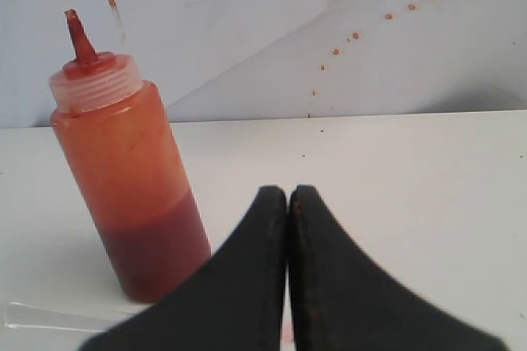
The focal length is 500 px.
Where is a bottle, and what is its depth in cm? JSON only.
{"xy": [109, 118], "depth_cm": 31.0}
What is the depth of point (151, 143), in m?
0.328
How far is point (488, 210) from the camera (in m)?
0.382
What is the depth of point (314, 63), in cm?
56.0
